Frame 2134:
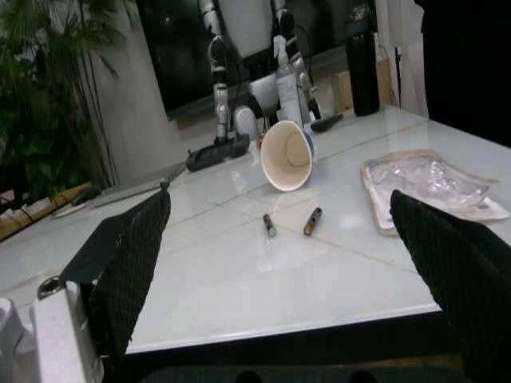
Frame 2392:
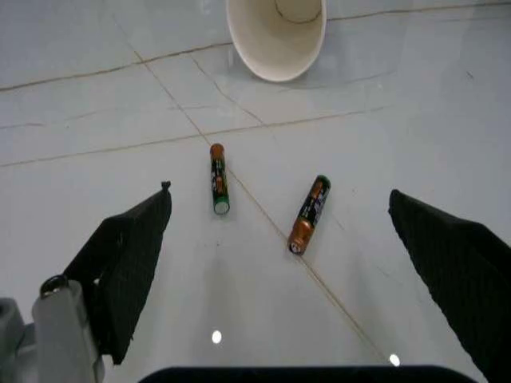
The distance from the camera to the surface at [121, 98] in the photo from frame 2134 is 2.81 metres.
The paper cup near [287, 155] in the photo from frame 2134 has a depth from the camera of 0.47 metres.
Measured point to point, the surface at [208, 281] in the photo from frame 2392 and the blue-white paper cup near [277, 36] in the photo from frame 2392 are 0.22 metres apart.
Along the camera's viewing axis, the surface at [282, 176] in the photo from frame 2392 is 0.18 metres out.
